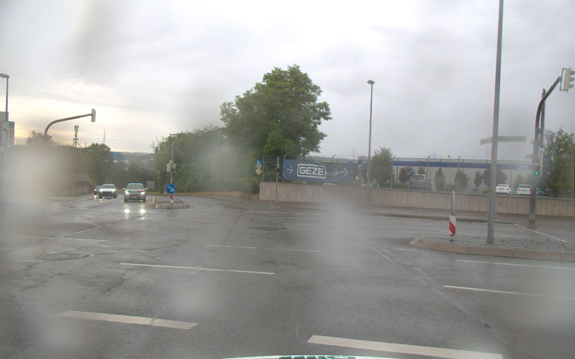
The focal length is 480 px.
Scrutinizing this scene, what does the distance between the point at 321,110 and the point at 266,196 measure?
9.45 meters

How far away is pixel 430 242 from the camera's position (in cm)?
1298

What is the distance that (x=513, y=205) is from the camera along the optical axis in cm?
2681

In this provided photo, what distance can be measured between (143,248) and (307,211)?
1586 centimetres

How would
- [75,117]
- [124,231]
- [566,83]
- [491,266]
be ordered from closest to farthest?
[491,266] → [124,231] → [566,83] → [75,117]

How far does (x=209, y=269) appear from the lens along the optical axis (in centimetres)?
864

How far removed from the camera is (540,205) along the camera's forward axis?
86.3ft

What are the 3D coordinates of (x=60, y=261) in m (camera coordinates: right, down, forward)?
(-4.43, 1.55, 9.26)

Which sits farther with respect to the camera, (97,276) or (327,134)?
(327,134)

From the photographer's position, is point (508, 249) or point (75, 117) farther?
point (75, 117)

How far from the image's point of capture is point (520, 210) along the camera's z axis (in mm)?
26644

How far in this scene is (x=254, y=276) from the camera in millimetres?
7920

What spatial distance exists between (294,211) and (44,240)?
49.6 feet

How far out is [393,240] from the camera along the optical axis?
43.8ft

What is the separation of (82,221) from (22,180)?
41.3 m

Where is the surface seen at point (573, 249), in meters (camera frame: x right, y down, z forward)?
(6.64, 1.64, 11.40)

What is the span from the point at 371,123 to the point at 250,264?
79.9 ft

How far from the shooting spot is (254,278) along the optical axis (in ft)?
25.7

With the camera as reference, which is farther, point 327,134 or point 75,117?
point 327,134

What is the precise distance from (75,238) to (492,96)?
11.7 metres

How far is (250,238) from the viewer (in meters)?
13.6

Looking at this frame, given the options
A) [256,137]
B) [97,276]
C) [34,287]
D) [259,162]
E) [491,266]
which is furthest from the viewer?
[256,137]

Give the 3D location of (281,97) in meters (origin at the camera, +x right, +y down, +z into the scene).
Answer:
(-0.88, -6.34, 40.64)
